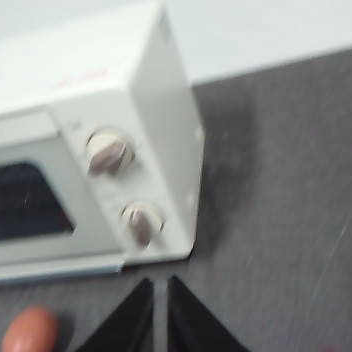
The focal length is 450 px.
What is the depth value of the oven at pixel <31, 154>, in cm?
35.5 centimetres, roughly.
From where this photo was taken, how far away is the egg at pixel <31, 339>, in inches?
14.6 inches or so.
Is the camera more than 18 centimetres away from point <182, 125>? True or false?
True
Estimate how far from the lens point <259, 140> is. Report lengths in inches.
It's 22.6 inches away.
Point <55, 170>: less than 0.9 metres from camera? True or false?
True
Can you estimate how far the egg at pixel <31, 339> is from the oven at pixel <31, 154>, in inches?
6.1 inches
